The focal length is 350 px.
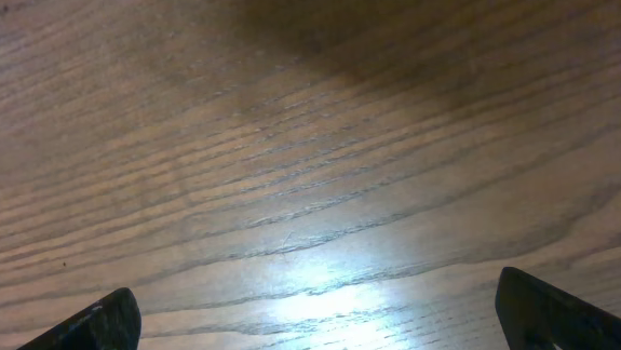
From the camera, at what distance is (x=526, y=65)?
0.505 feet

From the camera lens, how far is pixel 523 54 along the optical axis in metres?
0.153

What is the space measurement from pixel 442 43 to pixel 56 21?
7.13 inches

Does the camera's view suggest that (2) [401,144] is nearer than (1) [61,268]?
Yes

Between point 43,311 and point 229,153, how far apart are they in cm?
14.8

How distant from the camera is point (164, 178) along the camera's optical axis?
0.580ft

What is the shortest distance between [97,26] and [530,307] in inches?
7.90

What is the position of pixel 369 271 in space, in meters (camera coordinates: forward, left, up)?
(0.177, -0.030, -0.049)

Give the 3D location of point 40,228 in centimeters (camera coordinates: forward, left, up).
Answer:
(18.8, 14.8, -2.9)

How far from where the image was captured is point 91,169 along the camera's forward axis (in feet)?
0.587

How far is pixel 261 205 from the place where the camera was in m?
0.175

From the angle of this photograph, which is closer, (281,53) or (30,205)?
(281,53)

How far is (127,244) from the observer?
0.185m

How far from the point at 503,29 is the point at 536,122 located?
0.044m

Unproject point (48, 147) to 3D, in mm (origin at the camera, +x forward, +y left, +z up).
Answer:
(179, 136, 14)

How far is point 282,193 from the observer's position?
0.173m

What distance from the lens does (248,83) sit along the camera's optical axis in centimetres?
16.5

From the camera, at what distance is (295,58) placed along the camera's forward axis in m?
0.161

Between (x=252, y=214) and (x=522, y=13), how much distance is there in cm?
15.1

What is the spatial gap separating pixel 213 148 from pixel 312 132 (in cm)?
4.9

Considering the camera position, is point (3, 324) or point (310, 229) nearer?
point (310, 229)
